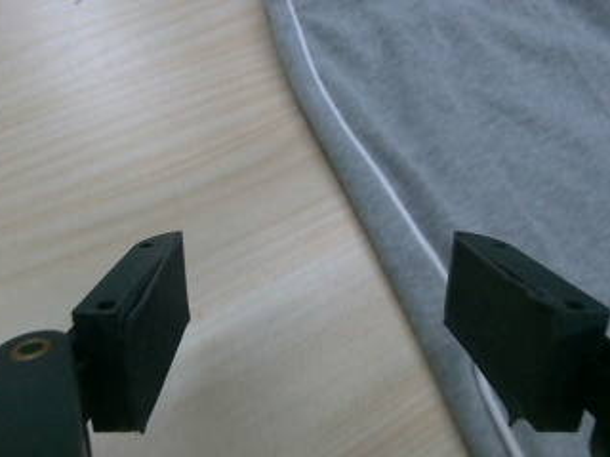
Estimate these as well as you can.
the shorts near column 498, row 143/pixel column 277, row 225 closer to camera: Pixel column 277, row 225.
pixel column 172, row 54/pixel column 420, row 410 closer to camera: Pixel column 420, row 410.
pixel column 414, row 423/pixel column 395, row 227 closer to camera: Pixel column 414, row 423.
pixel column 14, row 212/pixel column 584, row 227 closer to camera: Pixel column 14, row 212.
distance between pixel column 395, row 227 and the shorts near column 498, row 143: 70 millimetres.
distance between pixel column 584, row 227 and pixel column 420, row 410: 103 millimetres.
